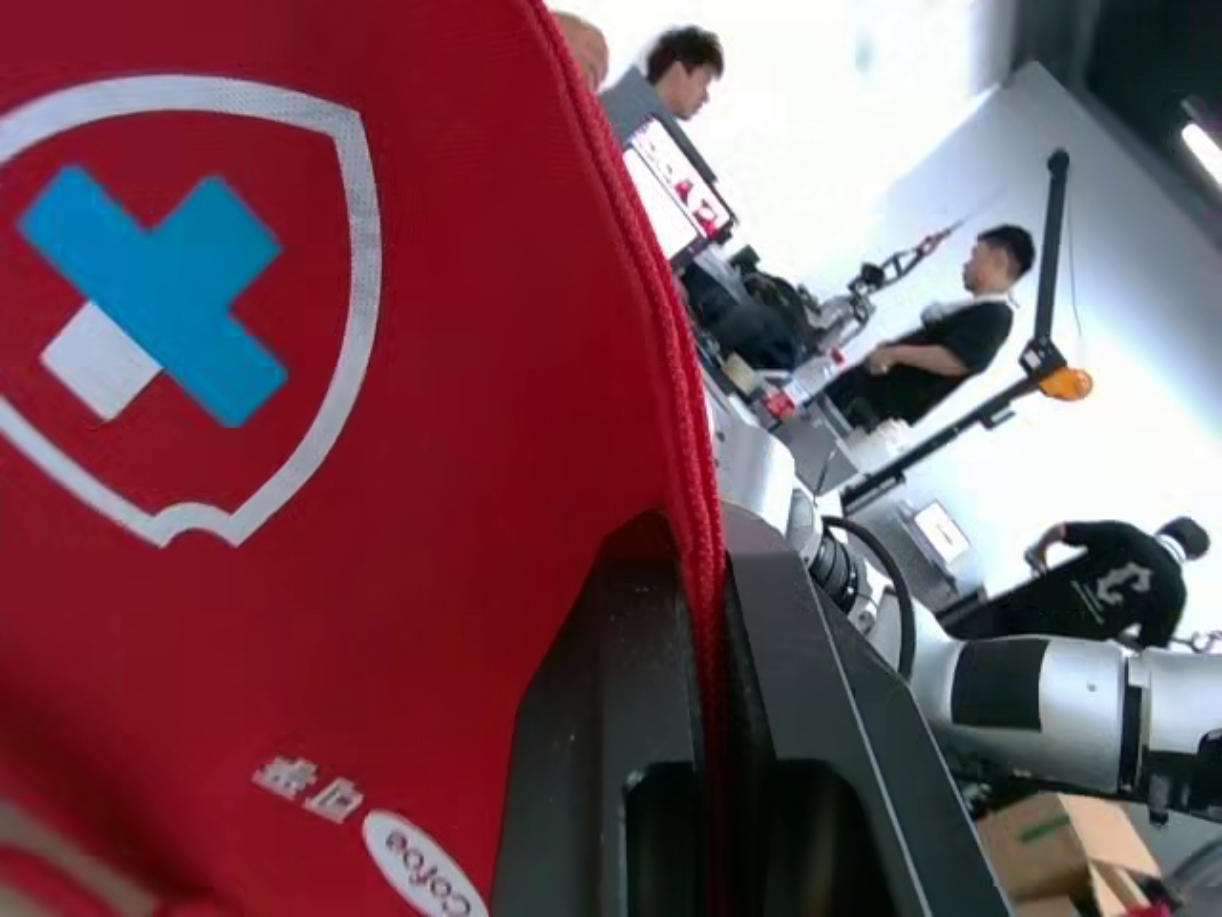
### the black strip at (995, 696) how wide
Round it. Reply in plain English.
4 cm

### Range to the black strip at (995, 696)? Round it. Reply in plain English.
The depth is 36 cm.

